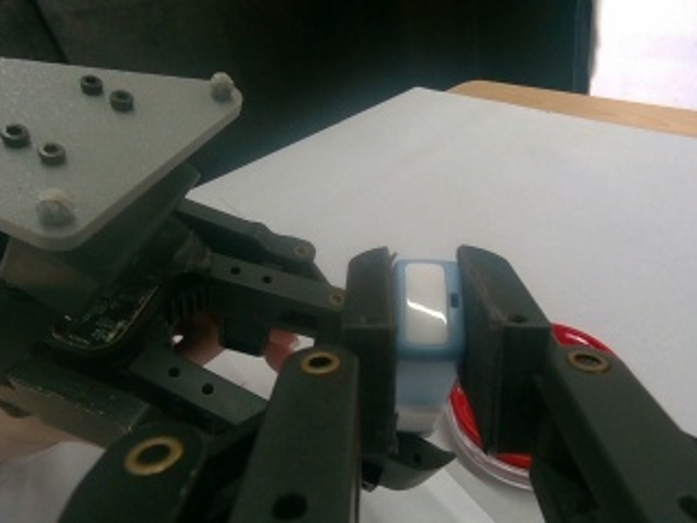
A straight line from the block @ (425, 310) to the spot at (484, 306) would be 0.6 in long.
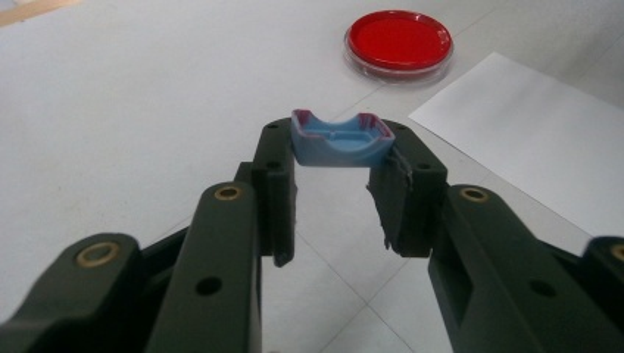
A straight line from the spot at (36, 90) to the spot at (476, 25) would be 13.9 in long.
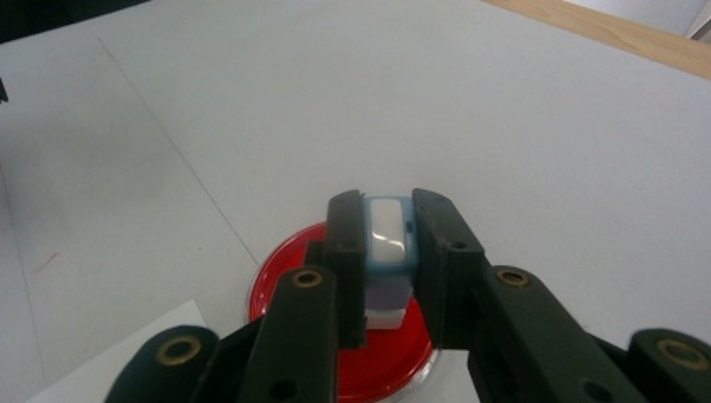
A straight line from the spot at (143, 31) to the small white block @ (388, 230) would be 14.2 in long.
